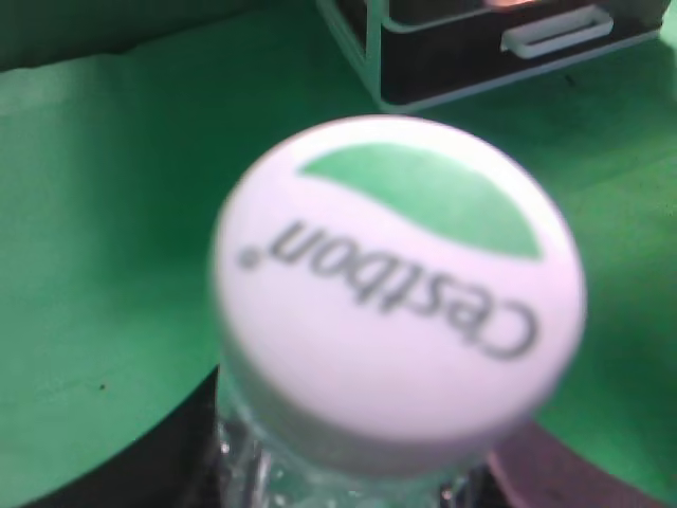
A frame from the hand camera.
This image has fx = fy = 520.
Determine whether point column 219, row 200 is located at a distance greater than 700 mm from the camera. (Y/N) N.
Point column 89, row 32 or point column 187, row 378: which one is nearer the camera? Tell me briefly. point column 187, row 378
depth of point column 340, row 74
Tell me briefly. 568 mm.
In this image, is point column 659, row 387 over 200 mm away from the camera? (Y/N) Y.
